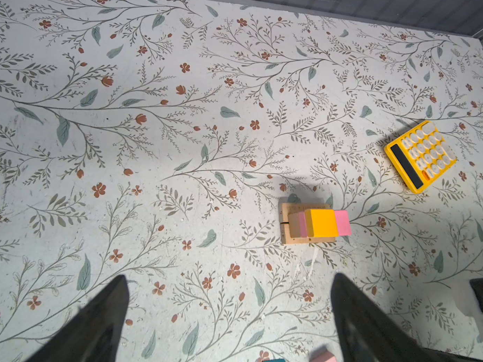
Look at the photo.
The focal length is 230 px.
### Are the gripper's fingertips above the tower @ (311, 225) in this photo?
No.

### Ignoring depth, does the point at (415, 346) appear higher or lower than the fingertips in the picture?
Lower.

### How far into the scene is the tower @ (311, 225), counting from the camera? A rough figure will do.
27 centimeters.

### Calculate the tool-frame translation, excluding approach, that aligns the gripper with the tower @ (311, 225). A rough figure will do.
Right by 10 centimeters; down by 10 centimeters.

